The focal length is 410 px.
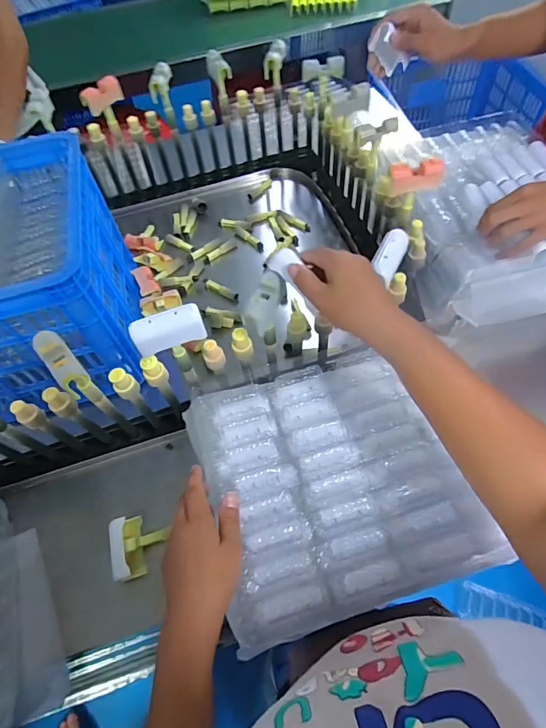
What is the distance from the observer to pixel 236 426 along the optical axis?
0.512 meters

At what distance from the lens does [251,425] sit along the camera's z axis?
0.513 metres

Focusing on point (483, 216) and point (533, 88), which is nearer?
point (483, 216)

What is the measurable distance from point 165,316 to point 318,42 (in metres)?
2.051

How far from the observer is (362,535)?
0.440 meters

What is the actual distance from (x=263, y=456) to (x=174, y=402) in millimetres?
160

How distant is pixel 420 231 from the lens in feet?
1.958

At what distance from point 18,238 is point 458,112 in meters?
1.597

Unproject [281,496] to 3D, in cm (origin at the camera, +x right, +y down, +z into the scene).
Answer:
(1.0, 15.2, 46.9)

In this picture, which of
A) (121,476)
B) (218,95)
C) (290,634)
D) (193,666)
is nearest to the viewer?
(193,666)

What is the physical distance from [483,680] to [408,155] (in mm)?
787

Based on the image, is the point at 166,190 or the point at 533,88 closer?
the point at 166,190

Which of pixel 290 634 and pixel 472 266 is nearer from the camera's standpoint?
pixel 290 634

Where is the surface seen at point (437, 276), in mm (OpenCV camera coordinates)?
(270, -143, 668)

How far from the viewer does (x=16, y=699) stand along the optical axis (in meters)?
0.466

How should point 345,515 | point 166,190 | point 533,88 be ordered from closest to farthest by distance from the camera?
point 345,515
point 166,190
point 533,88

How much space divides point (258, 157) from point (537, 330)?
0.717 metres

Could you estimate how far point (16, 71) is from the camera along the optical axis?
90.0 centimetres

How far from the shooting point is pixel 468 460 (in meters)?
0.351

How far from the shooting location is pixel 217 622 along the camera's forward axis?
348 mm

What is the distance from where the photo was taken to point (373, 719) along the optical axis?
235 mm

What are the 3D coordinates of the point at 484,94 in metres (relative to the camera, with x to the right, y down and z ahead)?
(0.742, -0.946, 1.429)

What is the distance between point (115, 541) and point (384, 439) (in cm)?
37.6
